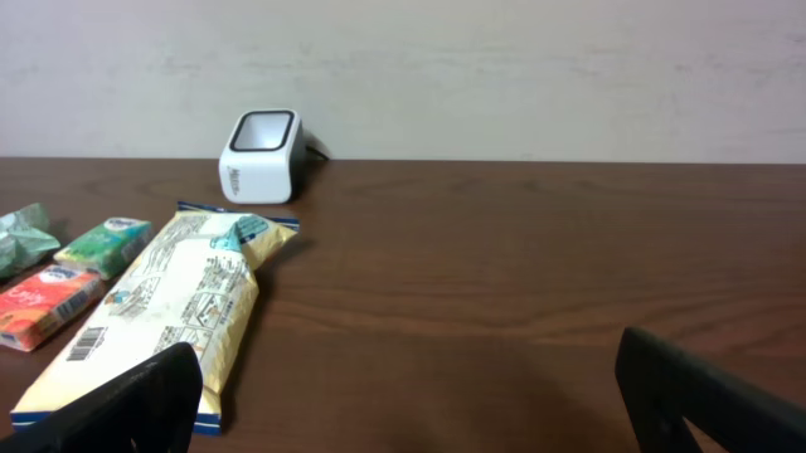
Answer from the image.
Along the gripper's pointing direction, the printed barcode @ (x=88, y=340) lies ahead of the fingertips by 0.148 meters.
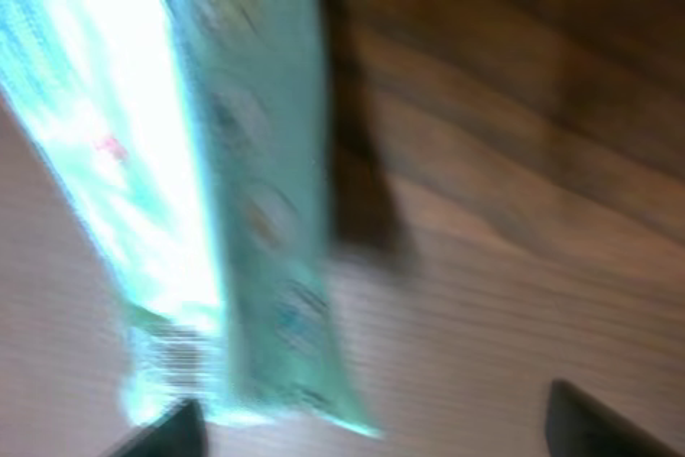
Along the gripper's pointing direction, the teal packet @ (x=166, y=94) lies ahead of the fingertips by 0.010 meters.
